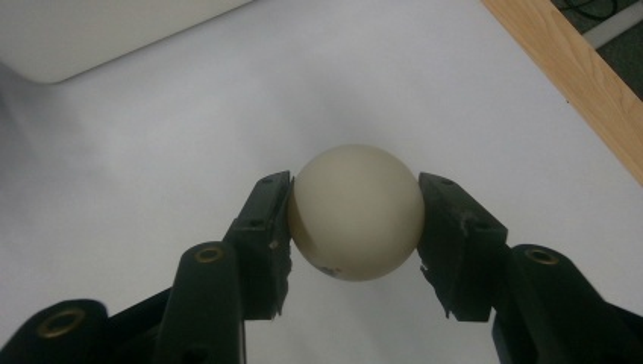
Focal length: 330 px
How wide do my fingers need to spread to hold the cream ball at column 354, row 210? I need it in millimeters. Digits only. 37
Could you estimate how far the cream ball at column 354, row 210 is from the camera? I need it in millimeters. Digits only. 87
